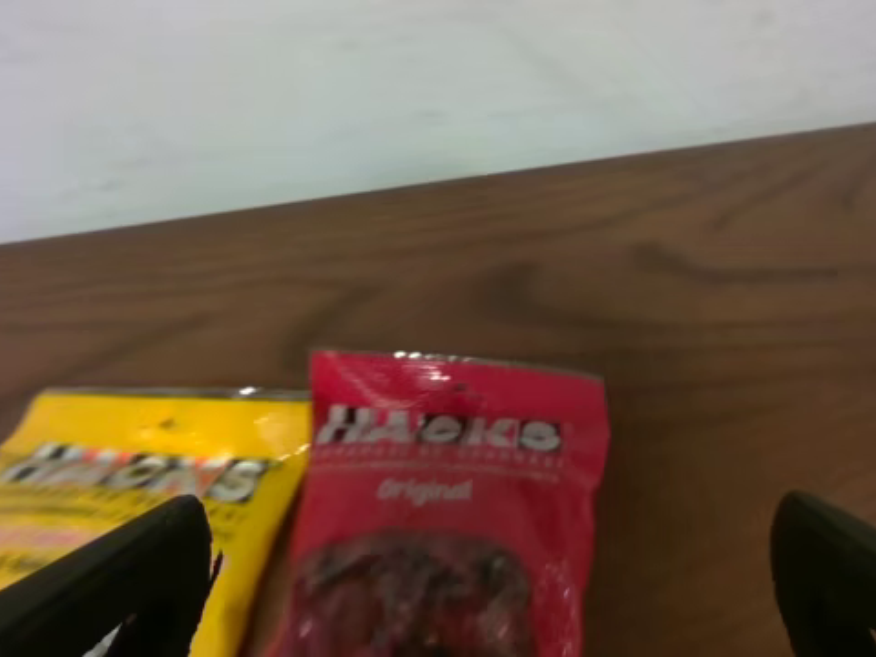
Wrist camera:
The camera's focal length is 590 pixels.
the red snack packet at 444,531 approach depth from fingertips (cm) = 6.8
end effector to the yellow snack packet at 112,449 axial (cm) = 9.5
the red snack packet at 444,531 sideways distance from gripper (cm; positive means right) = -1.2
